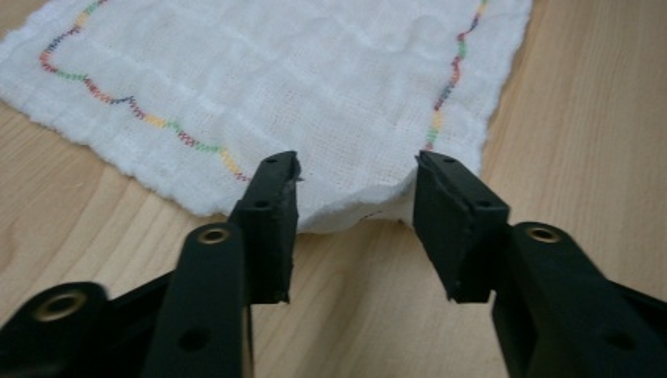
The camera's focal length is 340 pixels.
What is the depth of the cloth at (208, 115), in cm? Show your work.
Real size ~ 23.5 cm
Edge pixels: (30, 115), (490, 115)
Size in pixels = 490 - 30 = 460 px
Depth = focal length * real size / size in pixels = 340 * 23.5 / 460 = 17.4 cm
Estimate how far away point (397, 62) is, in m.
0.194
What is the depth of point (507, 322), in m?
0.071
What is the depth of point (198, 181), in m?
0.156
